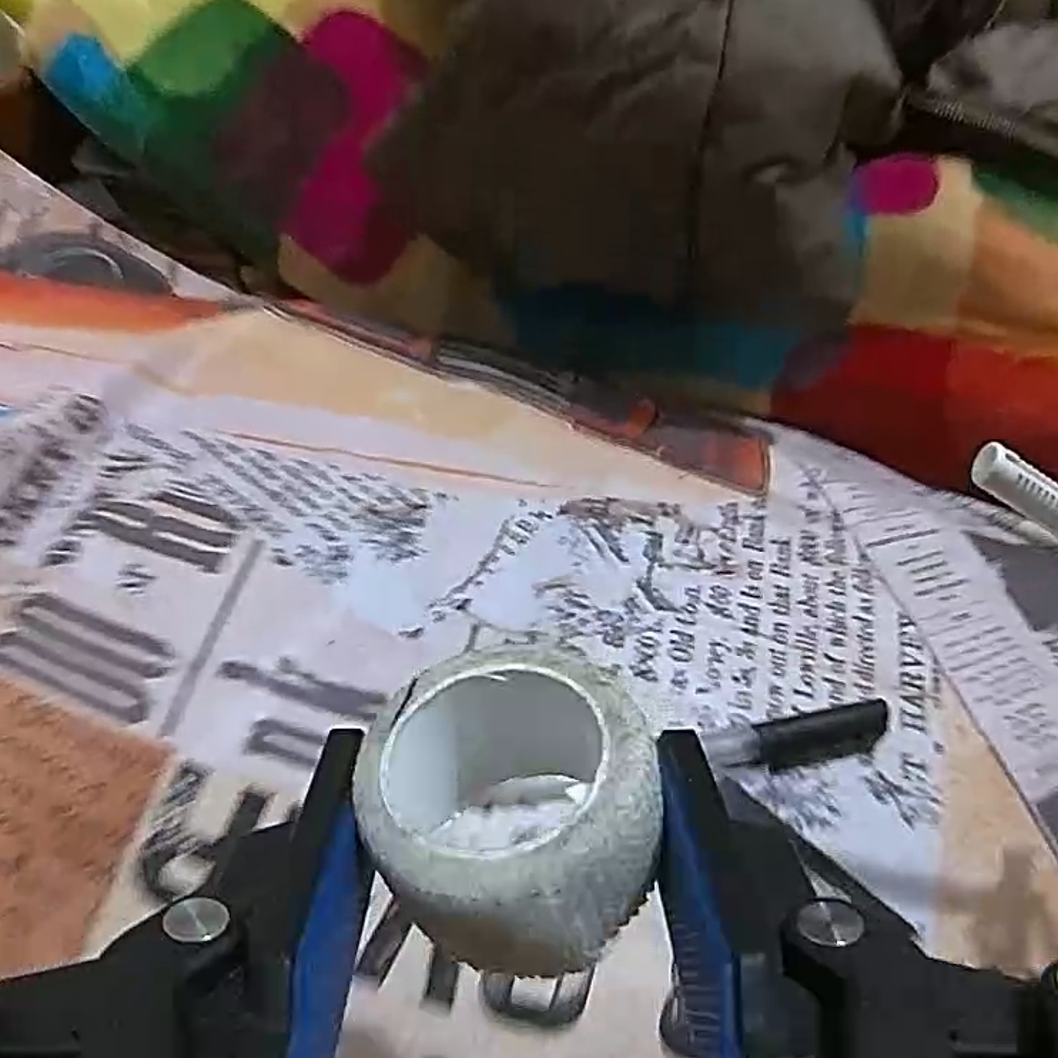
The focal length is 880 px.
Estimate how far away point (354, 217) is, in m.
0.45
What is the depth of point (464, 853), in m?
0.09
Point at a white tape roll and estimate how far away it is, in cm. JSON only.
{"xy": [511, 804], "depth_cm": 12.2}
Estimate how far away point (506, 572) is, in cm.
27.8
